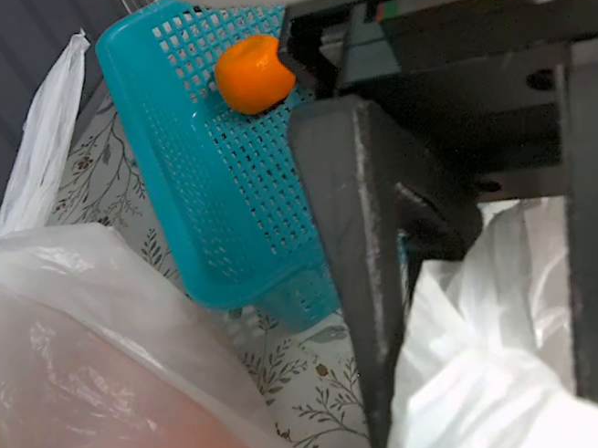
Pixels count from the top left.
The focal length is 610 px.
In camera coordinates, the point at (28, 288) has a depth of 329 mm.
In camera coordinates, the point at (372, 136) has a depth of 129 mm.
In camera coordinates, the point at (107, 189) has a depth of 617 mm.
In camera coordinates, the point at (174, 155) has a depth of 515 mm.
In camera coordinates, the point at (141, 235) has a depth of 562 mm.
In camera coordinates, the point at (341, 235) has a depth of 134 mm.
